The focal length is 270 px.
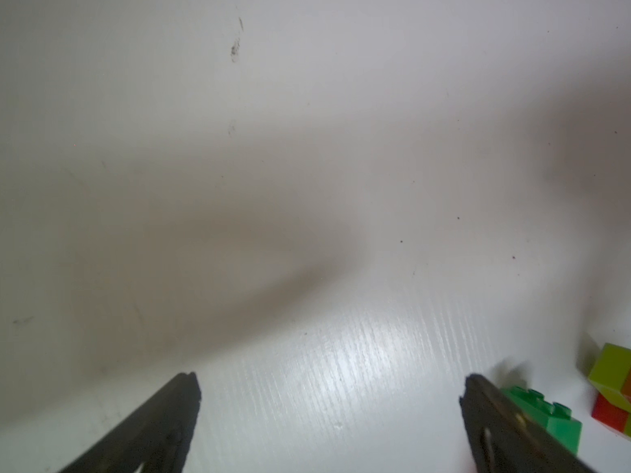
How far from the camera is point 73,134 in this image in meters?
0.118

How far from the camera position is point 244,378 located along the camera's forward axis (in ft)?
0.451

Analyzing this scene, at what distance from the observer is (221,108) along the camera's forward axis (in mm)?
132

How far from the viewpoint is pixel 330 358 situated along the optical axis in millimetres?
148

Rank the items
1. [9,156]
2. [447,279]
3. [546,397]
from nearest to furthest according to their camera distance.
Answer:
[9,156] → [447,279] → [546,397]

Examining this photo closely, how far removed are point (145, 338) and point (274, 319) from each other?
5.6cm

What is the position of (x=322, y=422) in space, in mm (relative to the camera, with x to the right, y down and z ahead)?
(4, 94, 148)

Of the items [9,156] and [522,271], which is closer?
[9,156]

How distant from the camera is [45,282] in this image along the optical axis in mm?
116

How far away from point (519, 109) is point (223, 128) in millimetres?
193

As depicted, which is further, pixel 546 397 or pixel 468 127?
pixel 546 397

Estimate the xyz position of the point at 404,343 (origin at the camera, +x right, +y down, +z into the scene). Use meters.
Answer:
(0.053, 0.059, 0.159)

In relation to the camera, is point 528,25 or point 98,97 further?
point 528,25

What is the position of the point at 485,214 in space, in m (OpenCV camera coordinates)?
(0.111, -0.013, 0.172)

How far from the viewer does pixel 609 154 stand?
0.205 meters

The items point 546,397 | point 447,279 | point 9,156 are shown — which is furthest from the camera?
point 546,397

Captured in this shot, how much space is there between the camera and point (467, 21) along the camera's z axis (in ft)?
0.550

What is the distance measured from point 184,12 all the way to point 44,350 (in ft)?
0.486

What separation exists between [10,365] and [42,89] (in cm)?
10.3

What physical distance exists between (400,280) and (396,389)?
6.0 centimetres

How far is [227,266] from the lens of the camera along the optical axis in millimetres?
134

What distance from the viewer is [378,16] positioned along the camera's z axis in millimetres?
152

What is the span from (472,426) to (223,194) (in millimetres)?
130
